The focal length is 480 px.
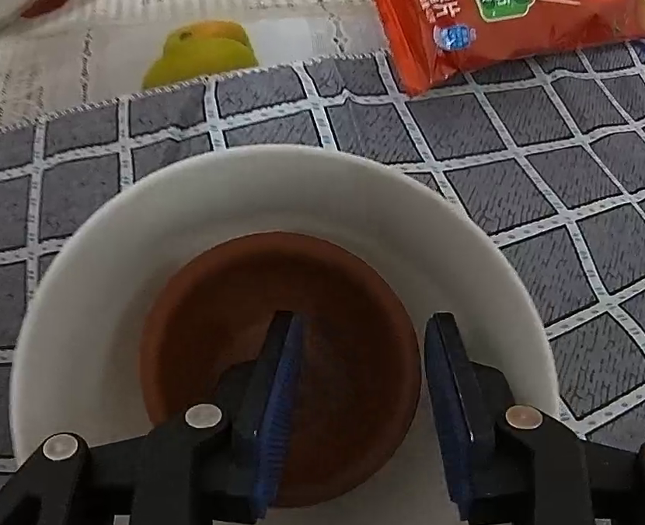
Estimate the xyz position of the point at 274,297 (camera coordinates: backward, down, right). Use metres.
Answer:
(-0.130, 0.010, -0.013)

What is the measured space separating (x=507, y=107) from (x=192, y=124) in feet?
0.477

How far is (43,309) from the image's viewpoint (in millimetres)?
97

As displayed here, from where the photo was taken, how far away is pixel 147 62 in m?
0.198

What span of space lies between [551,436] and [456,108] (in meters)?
0.168

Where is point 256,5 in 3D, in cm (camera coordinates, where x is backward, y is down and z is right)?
(-22.5, -13.3, -3.7)

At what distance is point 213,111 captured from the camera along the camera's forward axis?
0.621ft

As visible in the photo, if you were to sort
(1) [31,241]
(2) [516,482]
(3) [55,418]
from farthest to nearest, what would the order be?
(1) [31,241], (3) [55,418], (2) [516,482]

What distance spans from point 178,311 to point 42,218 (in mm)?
94

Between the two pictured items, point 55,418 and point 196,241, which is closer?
point 55,418

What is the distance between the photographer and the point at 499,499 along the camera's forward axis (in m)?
0.065

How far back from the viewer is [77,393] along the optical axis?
0.103 m

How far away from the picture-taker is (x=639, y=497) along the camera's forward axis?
2.31 inches

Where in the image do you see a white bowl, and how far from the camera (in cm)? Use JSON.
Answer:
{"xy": [106, 298], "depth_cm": 11.1}

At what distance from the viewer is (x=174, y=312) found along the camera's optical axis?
0.117m

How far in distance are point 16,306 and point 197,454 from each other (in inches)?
4.93

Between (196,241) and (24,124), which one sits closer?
(196,241)

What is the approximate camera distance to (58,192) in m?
0.171
